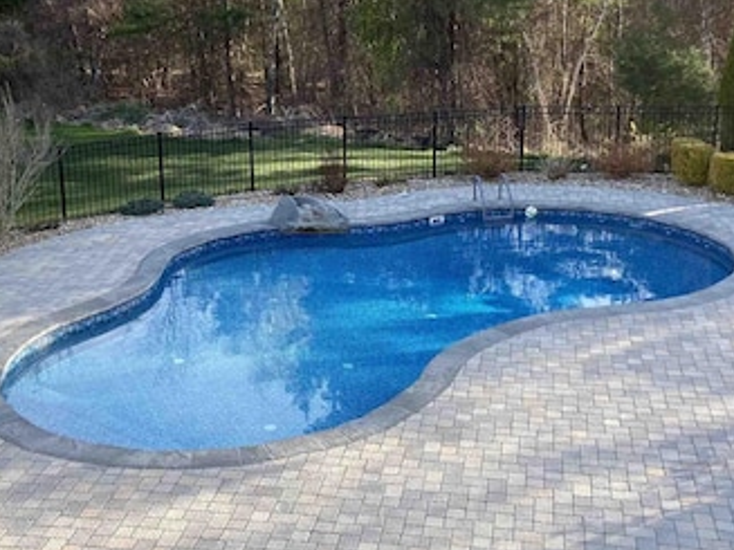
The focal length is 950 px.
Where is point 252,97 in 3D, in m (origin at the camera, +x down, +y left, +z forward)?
(-5.78, 3.73, 30.76)

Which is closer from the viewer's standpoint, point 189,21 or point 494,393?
point 494,393

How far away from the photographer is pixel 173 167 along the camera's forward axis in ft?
58.0

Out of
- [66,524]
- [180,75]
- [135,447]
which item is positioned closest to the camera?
[66,524]

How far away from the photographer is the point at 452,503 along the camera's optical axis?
651 cm

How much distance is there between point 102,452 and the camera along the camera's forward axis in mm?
7288

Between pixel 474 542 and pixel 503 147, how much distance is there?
1354 cm

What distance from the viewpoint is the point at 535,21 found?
25.8m

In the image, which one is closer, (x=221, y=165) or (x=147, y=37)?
(x=221, y=165)

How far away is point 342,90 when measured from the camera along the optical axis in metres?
28.0

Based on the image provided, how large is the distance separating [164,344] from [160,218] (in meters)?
4.28

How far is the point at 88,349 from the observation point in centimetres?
1032

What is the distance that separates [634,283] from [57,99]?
18.0m

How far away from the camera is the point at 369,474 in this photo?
6892 millimetres

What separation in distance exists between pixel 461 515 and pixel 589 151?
1439cm

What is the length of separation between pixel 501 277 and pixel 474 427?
6.00 m

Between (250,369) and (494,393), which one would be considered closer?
(494,393)

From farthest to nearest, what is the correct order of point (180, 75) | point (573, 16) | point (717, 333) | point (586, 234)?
point (180, 75) → point (573, 16) → point (586, 234) → point (717, 333)

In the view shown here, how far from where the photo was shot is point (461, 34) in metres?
24.9

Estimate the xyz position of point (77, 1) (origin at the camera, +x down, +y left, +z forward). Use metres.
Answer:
(-8.17, 8.64, 27.98)

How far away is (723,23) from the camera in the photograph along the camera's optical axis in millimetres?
23053

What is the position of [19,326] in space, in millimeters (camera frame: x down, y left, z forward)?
(540, 3658, 9940)

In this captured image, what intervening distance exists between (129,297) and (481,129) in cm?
1343
